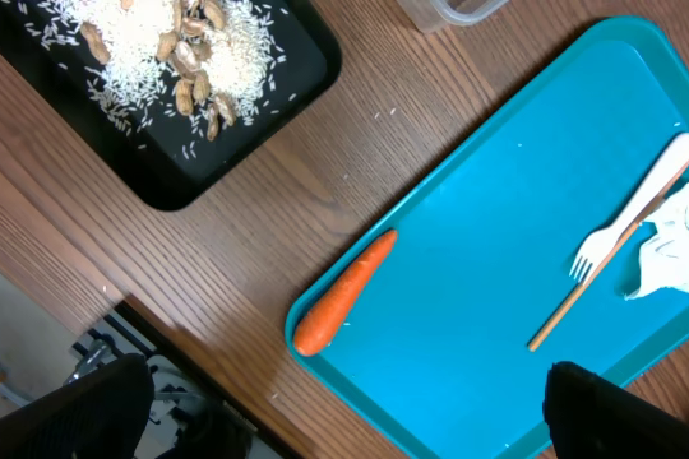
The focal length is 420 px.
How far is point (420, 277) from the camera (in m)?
0.380
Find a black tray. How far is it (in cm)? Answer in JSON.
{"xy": [167, 177], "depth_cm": 34.2}
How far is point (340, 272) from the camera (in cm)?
36.3
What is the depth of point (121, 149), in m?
0.331
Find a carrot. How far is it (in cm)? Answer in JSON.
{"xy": [318, 327], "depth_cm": 36.0}
